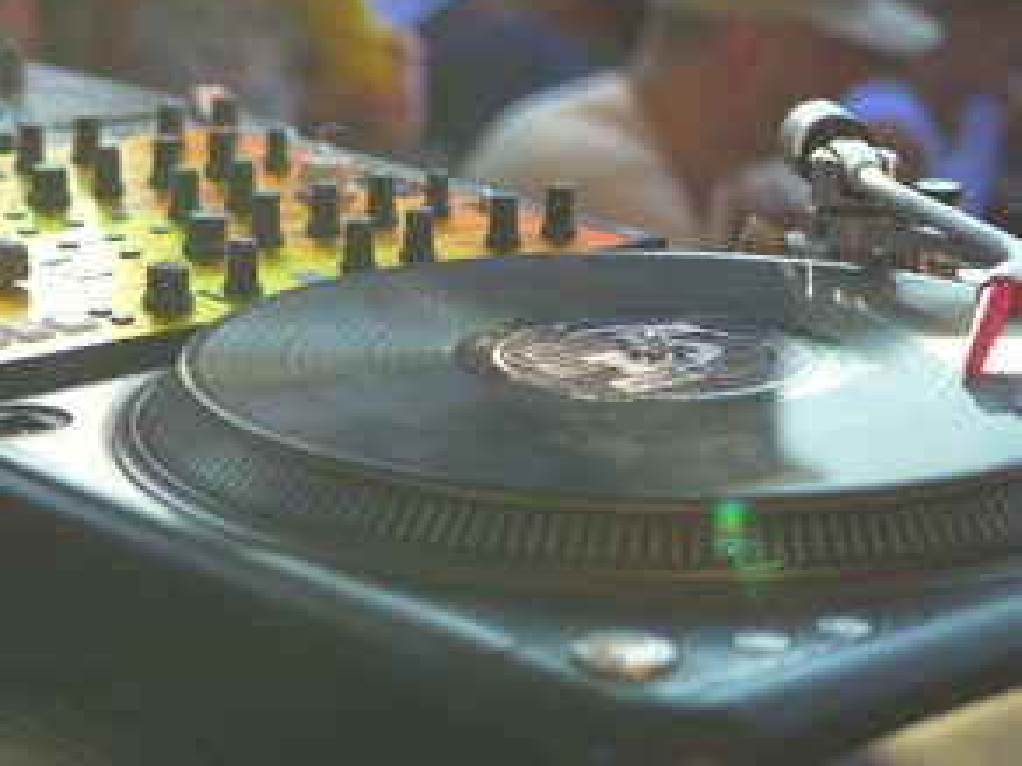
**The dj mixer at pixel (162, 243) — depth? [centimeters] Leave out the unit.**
143.0

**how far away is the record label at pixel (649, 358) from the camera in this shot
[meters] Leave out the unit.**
1.213

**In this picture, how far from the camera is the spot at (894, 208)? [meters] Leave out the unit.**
1.260

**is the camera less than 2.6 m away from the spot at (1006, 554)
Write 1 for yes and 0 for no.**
1

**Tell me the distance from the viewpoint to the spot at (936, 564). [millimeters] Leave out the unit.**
1088

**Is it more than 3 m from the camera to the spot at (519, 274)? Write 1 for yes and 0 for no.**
0

